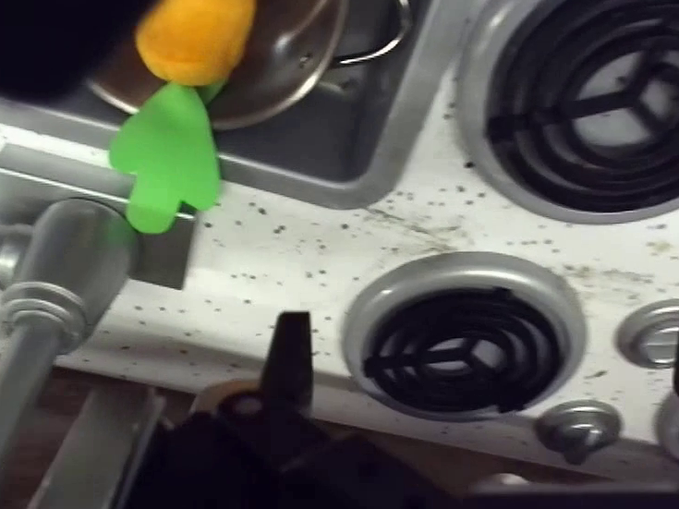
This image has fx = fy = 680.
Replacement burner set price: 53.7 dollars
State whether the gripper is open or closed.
It looks open.
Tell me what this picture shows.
A toy kitchen seen from above, with a metal pot in a grey sink, an orange and green toy, a grey faucet, and black burners on a speckled white counter.
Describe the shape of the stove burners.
The burners are round, with coils arranged in rings.
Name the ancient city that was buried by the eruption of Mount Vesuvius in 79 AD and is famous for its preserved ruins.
The city was Pompeii.
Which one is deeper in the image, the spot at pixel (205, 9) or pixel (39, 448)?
pixel (39, 448)
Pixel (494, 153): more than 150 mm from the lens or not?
yes
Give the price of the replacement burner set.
The replacement burner set costs 53.7 dollars.
